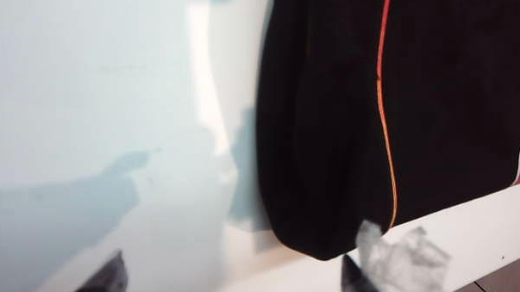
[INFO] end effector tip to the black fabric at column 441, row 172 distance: 6.7 inches
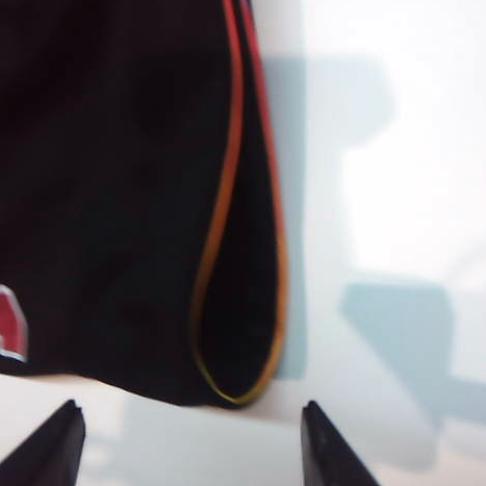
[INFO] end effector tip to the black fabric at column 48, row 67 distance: 6.4 inches
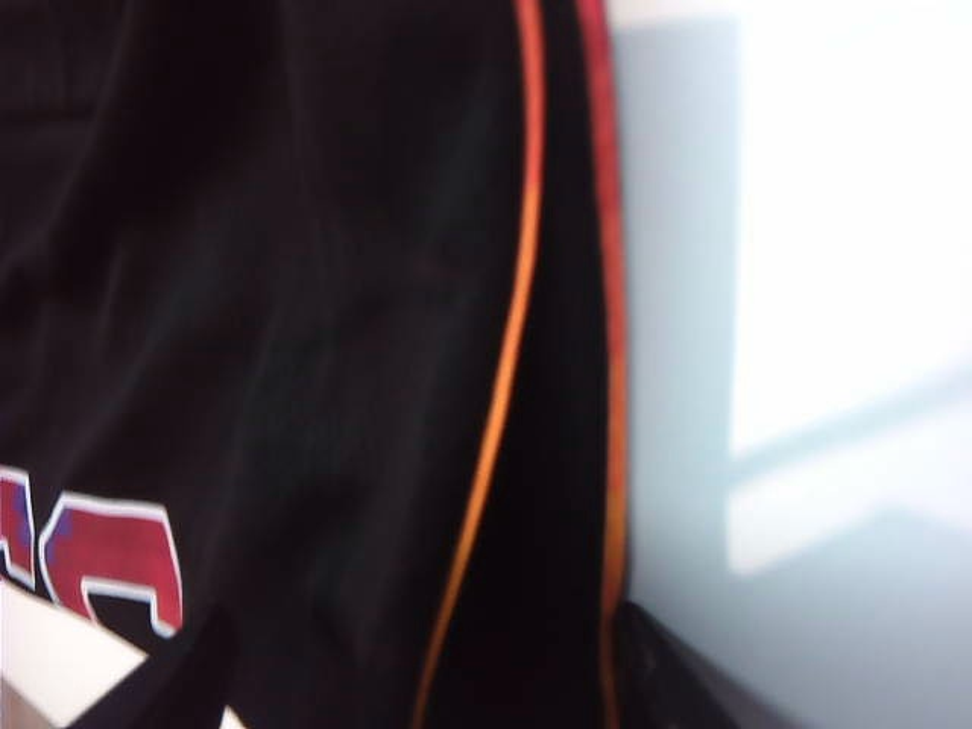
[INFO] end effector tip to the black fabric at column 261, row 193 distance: 3.8 inches
